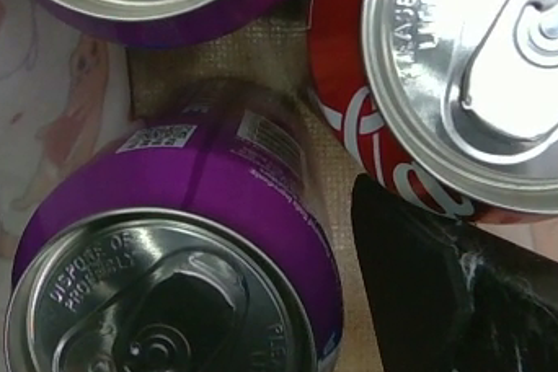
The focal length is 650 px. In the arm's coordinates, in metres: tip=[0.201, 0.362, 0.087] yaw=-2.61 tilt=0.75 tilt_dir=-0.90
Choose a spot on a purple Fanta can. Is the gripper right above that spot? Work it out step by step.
Purple Fanta can: at (173, 332)
Spot straight below the gripper: (174, 184)
Gap right in the image ≈ 0.007 m
Gap up in the image ≈ -0.011 m
Image right, in the arm's axes = (cos(yaw), sin(yaw)) = (cos(-2.61), sin(-2.61)) = (-0.862, -0.507)
Image up, in the arm's axes = (-sin(yaw), cos(yaw)) = (0.507, -0.862)
Move = gap right · image right + gap up · image up = 0.007 · (-0.862, -0.507) + (-0.011) · (0.507, -0.862) = (-0.012, 0.006) m
Goal = tip + move = (0.201, 0.362) + (-0.012, 0.006) = (0.189, 0.368) m
Length of the move = √((-0.012)² + 0.006²) = 0.013 m
Lined up (within 0.02 m)? 0.013 < 0.02, so yes
